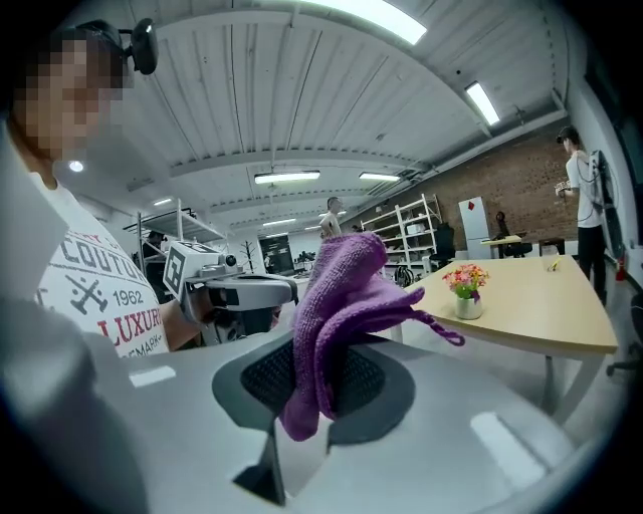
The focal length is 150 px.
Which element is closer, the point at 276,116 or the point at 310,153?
the point at 276,116

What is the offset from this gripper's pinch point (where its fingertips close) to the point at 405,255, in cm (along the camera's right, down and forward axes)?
(300.2, -1.9, 463.9)

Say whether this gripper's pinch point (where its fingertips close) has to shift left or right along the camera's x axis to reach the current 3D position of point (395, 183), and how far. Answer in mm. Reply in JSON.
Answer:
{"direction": "right", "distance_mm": 2488}

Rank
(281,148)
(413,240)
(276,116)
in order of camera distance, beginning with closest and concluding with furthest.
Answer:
(276,116) → (281,148) → (413,240)

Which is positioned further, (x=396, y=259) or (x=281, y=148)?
(x=396, y=259)

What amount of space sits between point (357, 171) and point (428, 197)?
230.8 centimetres

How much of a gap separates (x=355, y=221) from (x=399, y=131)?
12.757ft

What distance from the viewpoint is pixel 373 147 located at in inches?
105.30

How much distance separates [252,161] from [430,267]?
14.971ft

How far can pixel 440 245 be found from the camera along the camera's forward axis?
11.006ft

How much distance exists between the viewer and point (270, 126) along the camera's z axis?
173.6cm

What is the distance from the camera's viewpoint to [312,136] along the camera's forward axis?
7.036 feet

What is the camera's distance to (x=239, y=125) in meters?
1.541

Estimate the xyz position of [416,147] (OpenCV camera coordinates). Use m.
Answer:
(2.275, -2.467, 2.692)

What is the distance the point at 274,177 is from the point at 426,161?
4.134 meters

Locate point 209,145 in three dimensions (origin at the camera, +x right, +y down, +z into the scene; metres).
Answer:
(-1.574, -1.605, 1.660)

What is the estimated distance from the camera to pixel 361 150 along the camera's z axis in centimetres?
274.9

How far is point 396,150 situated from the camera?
9.269 ft

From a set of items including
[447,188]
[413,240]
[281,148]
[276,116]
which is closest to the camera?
[276,116]

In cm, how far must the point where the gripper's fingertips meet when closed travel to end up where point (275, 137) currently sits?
264.9

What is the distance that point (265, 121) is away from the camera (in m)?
1.617

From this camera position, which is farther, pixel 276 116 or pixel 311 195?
pixel 311 195

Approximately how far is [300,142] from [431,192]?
4.018m

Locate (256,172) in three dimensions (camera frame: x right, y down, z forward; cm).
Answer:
(-124.6, -170.2, 280.0)

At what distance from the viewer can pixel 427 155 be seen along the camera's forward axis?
9.907ft

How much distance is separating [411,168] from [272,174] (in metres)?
3.536
